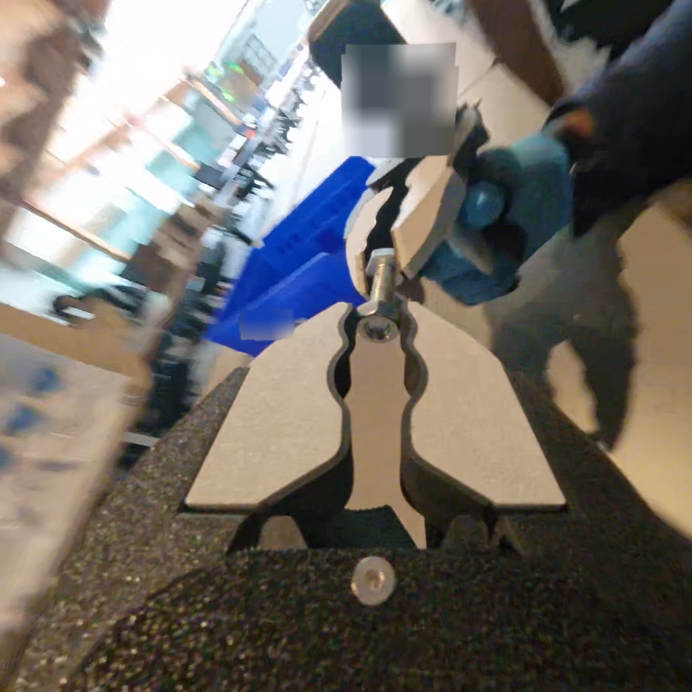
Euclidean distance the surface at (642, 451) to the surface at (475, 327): 15.4 cm.
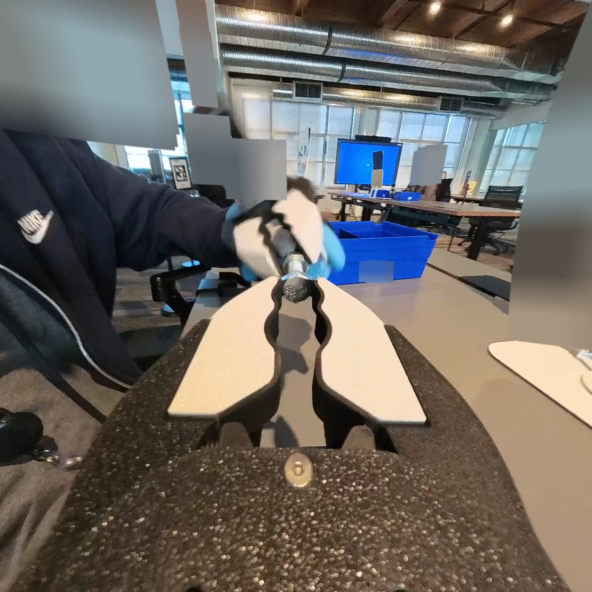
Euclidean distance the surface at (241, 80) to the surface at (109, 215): 624.5 cm.
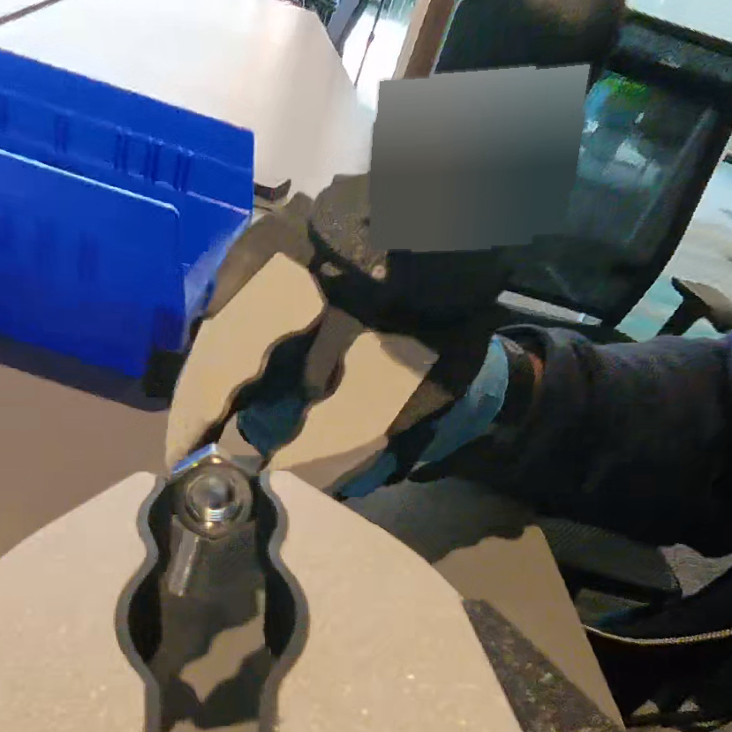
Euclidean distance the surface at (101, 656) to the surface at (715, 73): 191.1 cm.
